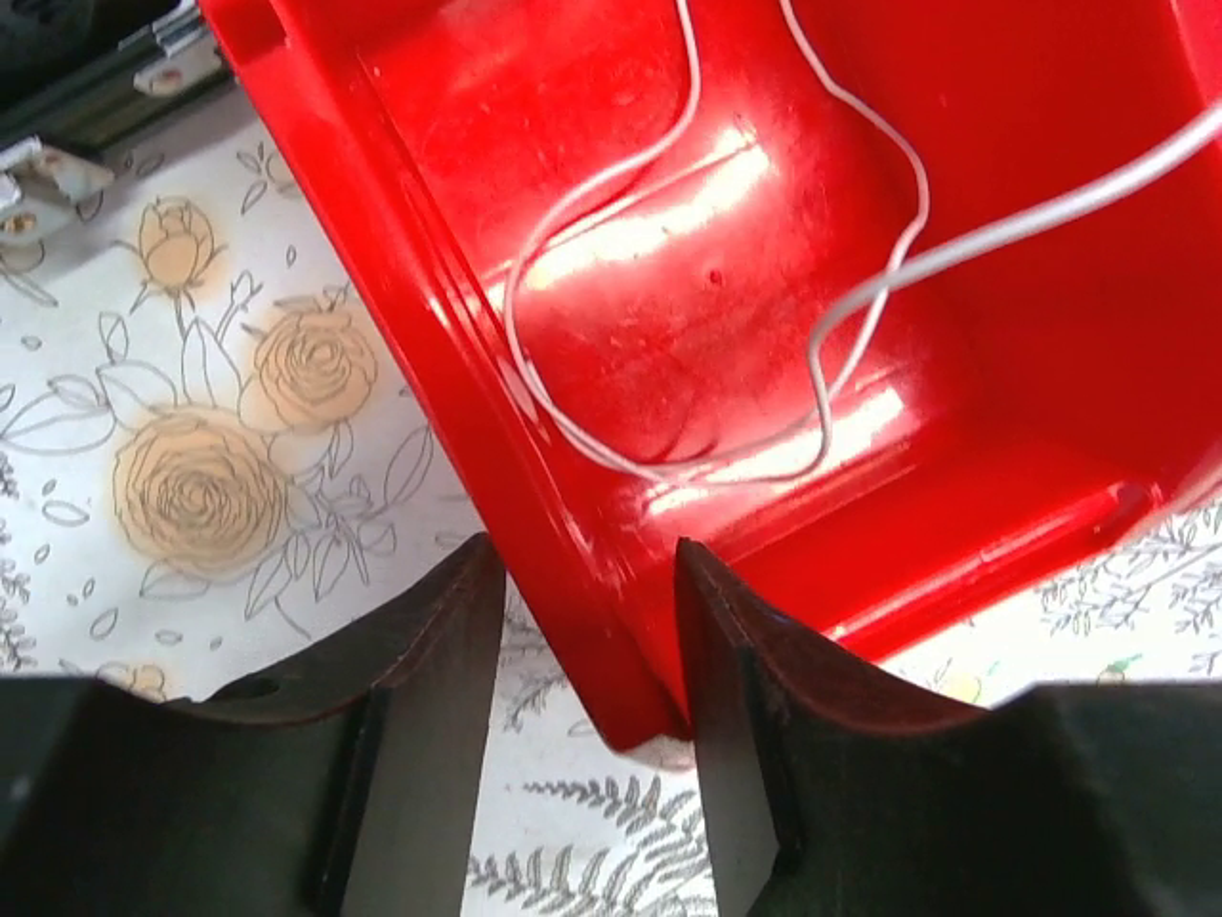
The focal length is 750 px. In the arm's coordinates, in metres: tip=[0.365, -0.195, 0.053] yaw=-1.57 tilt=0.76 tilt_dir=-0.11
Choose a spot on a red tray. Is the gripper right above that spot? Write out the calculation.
Red tray: at (1028, 411)
Going straight down, the gripper lands at: (589, 556)
Offset right in the image ≈ 0.102 m
Offset up in the image ≈ 0.028 m
Image right, in the arm's axes = (cos(yaw), sin(yaw)) = (cos(-1.57), sin(-1.57)) = (0.001, -1.000)
Image up, in the arm's axes = (-sin(yaw), cos(yaw)) = (1.000, 0.001)
Move = offset right · image right + offset up · image up = 0.102 · (0.001, -1.000) + 0.028 · (1.000, 0.001) = (0.028, -0.102) m
Target = tip + move = (0.365, -0.195) + (0.028, -0.102) = (0.393, -0.297) m
Distance to move = √(0.028² + (-0.102)²) = 0.106 m
Lined up (within 0.02 m)? 0.106 ≥ 0.02, so no
